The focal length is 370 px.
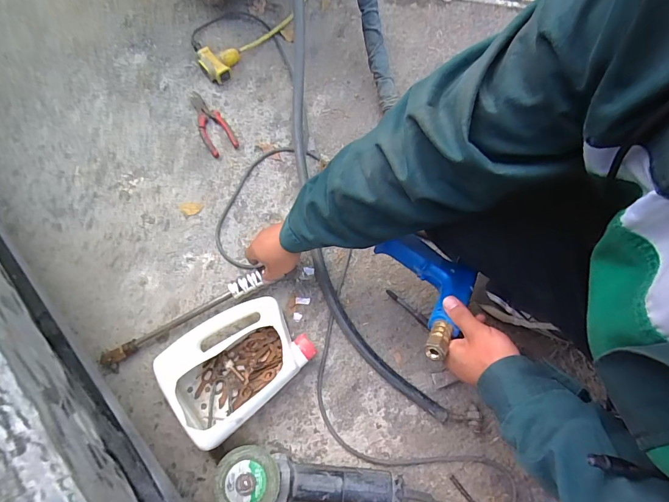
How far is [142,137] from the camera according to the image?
0.824 metres

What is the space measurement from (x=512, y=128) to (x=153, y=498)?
0.441 m

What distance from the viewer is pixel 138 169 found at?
2.618ft

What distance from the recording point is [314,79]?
867 millimetres

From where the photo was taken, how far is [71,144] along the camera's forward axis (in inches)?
32.49

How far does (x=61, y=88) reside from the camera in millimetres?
870

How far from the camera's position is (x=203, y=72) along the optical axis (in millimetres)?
868

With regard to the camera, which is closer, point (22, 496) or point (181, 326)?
point (22, 496)

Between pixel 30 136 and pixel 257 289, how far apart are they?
640 mm

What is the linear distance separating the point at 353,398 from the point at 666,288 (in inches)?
20.87

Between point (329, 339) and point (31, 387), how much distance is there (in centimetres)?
47.3

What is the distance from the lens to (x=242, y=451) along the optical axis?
0.564m

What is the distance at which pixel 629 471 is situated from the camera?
0.276 metres

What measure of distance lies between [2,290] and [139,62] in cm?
75.4

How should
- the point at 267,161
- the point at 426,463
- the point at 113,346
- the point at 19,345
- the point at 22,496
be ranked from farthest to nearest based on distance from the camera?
the point at 267,161 → the point at 113,346 → the point at 426,463 → the point at 19,345 → the point at 22,496

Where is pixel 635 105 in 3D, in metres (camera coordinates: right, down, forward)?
(0.170, -0.082, 0.211)

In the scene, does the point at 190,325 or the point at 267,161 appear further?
the point at 267,161

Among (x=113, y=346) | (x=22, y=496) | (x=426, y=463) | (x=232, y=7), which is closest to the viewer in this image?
(x=22, y=496)

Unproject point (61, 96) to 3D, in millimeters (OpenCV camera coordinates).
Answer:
(-635, -359, 865)

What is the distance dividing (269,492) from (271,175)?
1.875 feet

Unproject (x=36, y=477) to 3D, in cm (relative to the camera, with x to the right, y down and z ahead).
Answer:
(-17.9, 13.6, 22.4)

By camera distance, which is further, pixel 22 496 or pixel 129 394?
pixel 129 394

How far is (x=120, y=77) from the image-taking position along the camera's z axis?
0.876 meters
